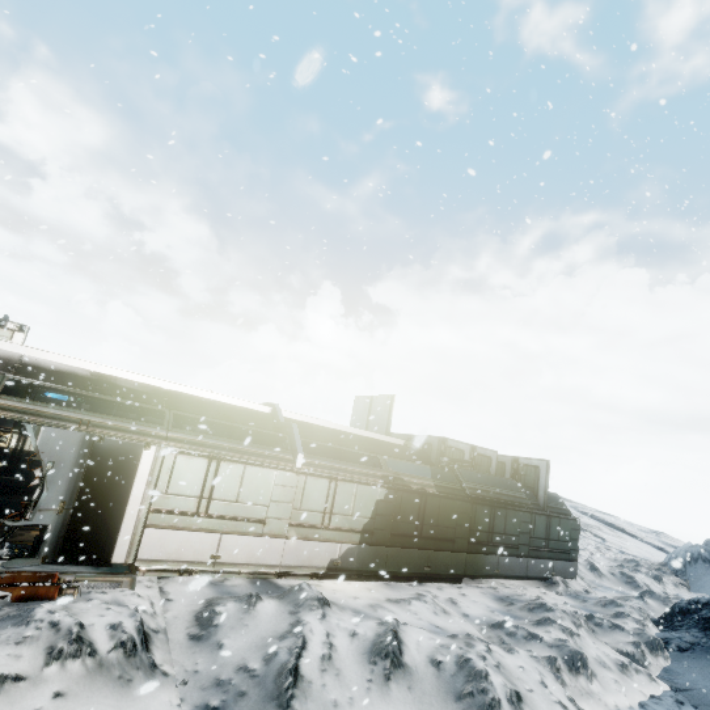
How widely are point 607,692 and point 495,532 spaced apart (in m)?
6.10

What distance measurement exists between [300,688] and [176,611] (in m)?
3.26

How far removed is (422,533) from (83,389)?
438 inches

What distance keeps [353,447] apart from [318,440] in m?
1.44

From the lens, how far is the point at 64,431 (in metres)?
8.49

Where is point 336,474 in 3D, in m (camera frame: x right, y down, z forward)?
(-0.59, 3.73, 12.63)

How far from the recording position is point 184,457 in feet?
33.1

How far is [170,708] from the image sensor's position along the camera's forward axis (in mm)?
5999

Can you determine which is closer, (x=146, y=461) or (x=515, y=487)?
(x=146, y=461)

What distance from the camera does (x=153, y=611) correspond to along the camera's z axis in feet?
26.5

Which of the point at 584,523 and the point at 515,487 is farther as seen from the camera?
the point at 584,523

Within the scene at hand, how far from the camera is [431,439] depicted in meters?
17.9

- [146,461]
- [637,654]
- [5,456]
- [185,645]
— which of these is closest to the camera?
[185,645]

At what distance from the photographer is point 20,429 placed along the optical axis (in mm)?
14906

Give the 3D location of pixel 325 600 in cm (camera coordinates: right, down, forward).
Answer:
(-66, 547, 902)

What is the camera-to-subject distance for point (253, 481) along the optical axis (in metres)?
10.9

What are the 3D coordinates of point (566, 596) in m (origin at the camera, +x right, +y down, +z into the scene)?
(8.33, 9.63, 16.32)

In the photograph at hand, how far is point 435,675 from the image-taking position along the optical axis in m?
7.93

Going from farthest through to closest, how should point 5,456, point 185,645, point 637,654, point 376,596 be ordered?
point 5,456, point 637,654, point 376,596, point 185,645

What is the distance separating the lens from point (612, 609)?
15045 mm

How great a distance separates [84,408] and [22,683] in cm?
1373

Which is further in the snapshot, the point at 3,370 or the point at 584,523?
the point at 584,523

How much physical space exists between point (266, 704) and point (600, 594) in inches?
691
